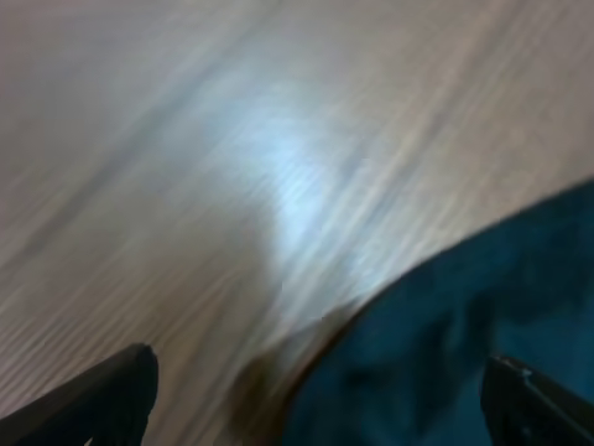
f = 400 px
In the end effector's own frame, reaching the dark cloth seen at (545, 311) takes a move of 0.13 m right, 0.07 m down and 0.11 m forward.
